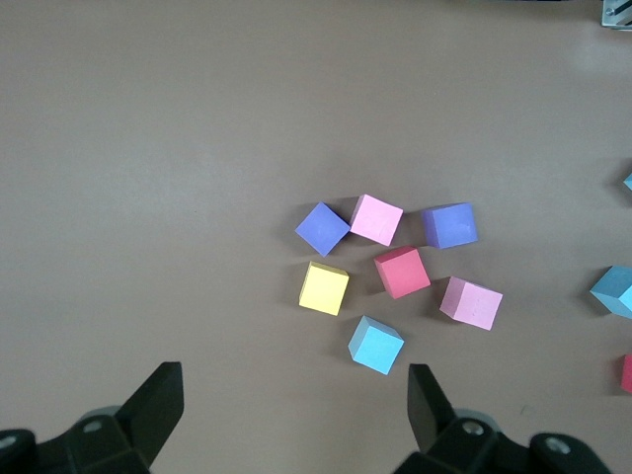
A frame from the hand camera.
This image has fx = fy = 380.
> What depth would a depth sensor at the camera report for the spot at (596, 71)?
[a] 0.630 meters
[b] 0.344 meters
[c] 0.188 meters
[a] 0.630 meters
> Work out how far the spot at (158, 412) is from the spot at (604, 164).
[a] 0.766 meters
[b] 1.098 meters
[a] 0.766 meters
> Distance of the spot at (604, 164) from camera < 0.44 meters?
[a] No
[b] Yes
[a] No
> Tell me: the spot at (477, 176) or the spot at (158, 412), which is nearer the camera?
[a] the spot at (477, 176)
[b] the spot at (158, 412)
[b] the spot at (158, 412)
